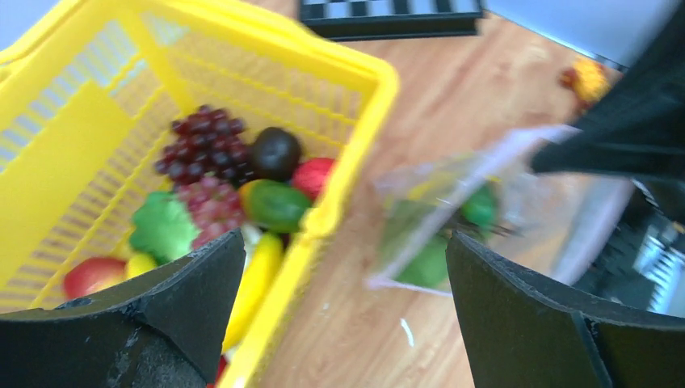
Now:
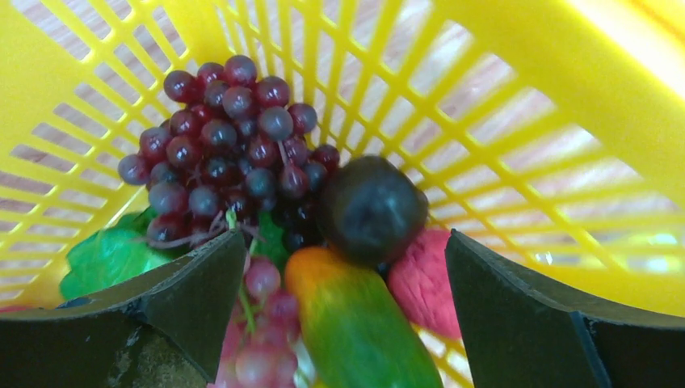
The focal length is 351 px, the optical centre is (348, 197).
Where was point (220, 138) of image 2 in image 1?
[200, 141]
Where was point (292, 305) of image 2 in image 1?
[237, 197]
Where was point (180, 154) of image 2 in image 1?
[182, 152]
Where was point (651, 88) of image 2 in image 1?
[285, 49]
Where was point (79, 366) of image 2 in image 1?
on the gripper
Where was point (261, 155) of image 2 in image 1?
[219, 145]
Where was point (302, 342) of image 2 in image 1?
[247, 211]
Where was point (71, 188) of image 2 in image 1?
[131, 189]
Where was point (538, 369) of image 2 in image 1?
on the gripper
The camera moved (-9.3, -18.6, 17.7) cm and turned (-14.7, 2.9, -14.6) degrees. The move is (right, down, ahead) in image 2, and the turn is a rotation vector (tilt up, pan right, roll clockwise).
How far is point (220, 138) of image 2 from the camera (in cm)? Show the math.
In image 1: (200, 141)
Lens distortion: small
Without the rotation = (200, 141) rotated by (14.7, -2.9, 14.6) degrees = (197, -3)
Parallax in y = -3 - 138 = -141 px
Pixels from centre = -3 - 197 = -200 px
Depth = (focal length * move down - pixels from centre * move ahead) / parallax = (351 * (-18.6) - (-200) * 17.7) / (-141) = (-6528.6 - (-3540)) / (-141) = -2988.6 / (-141) = 21.2 cm
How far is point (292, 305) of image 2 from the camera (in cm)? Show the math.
In image 1: (237, 197)
Lens distortion: small
Without the rotation = (237, 197) rotated by (14.7, -2.9, 14.6) degrees = (227, 72)
Parallax in y = 72 - 305 = -233 px
Pixels from centre = 72 - 197 = -125 px
Depth = (focal length * move down - pixels from centre * move ahead) / parallax = (351 * (-18.6) - (-125) * 17.7) / (-233) = (-6528.6 - (-2212.5)) / (-233) = -4316.1 / (-233) = 18.5 cm
